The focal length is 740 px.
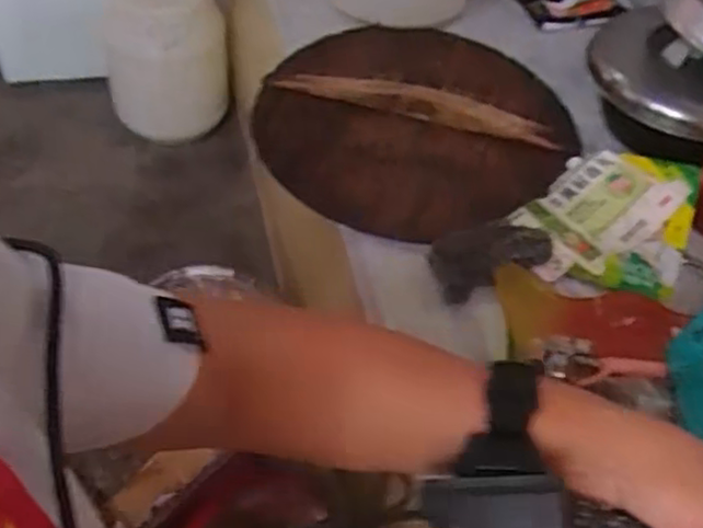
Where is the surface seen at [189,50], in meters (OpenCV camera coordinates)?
(-0.389, -0.513, 1.785)

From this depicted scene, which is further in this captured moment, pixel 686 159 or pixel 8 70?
pixel 8 70

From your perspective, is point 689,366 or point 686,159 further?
point 686,159

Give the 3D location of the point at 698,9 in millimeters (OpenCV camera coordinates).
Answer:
(370, -272, 791)

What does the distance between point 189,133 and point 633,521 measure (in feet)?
5.62

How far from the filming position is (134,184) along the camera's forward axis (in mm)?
2019

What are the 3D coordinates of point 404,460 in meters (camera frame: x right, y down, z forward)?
(0.028, 0.104, 0.392)

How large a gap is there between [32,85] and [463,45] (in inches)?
56.48

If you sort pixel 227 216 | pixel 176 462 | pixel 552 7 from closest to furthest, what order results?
1. pixel 176 462
2. pixel 552 7
3. pixel 227 216

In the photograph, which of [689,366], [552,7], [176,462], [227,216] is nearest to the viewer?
[689,366]

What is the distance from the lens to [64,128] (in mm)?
2020

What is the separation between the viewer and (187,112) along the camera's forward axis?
1898mm

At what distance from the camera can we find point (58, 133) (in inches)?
79.69

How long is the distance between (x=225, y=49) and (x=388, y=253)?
49.87 inches

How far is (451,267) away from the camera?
0.75m

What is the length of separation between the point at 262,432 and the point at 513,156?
584mm

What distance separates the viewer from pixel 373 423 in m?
0.38

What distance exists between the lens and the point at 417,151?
0.87 meters

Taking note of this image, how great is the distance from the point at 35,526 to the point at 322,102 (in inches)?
28.61

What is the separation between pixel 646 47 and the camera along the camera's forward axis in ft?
2.84

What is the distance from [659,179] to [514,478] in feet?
1.82

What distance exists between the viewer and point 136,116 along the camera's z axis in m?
1.96
